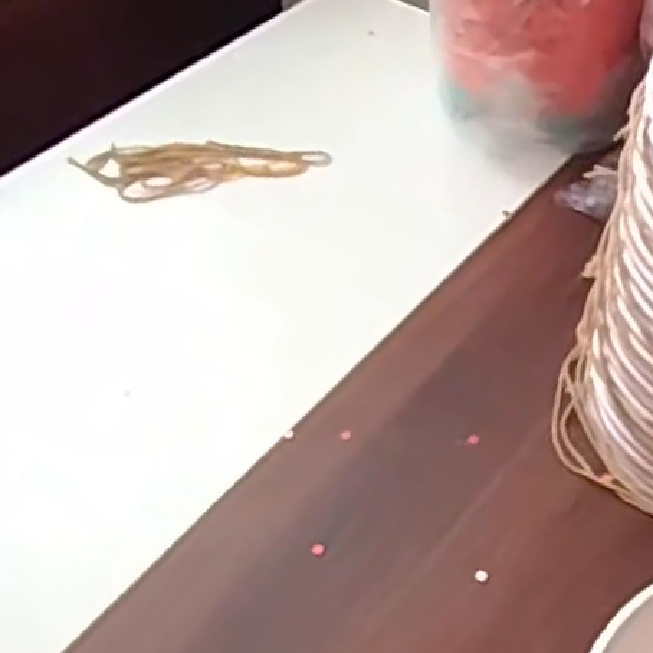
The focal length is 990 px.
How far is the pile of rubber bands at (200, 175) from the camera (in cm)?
66.7
